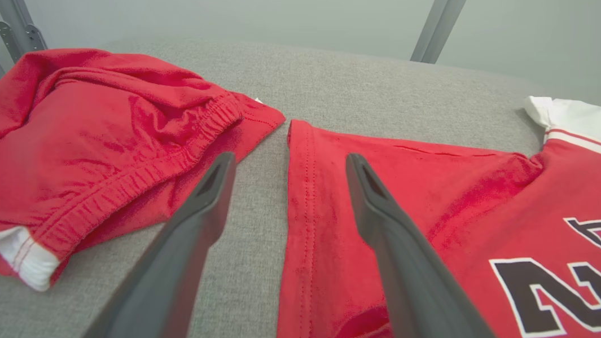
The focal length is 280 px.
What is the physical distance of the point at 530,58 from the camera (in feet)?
2.34

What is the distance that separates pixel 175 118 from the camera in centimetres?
18.6

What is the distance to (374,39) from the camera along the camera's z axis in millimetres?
668

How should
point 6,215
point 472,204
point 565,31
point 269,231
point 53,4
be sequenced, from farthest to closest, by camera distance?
point 565,31 > point 53,4 > point 472,204 > point 269,231 > point 6,215

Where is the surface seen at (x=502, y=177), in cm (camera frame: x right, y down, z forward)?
(15.3, 0.6, 21.5)

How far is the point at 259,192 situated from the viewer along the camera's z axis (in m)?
0.19

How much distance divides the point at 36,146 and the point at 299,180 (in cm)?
15.1

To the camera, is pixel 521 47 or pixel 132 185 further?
pixel 521 47

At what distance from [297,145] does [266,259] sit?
0.261ft

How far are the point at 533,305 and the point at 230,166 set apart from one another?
0.636 ft

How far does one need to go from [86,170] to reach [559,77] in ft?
3.48

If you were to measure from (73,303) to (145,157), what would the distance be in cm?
8.5

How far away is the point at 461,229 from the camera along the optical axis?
0.613ft

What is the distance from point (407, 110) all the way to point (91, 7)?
765 mm

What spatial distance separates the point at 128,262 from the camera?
150mm

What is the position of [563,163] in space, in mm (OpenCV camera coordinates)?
(214, -5, 228)

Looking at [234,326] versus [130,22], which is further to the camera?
[130,22]

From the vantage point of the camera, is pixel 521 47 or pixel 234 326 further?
pixel 521 47

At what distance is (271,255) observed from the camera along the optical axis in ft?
0.55

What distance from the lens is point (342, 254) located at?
0.521ft

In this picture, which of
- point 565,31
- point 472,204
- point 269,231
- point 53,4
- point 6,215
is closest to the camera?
point 6,215

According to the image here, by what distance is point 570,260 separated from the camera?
0.623 feet

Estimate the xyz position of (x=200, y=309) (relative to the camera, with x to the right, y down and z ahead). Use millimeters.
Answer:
(-52, 73, 143)
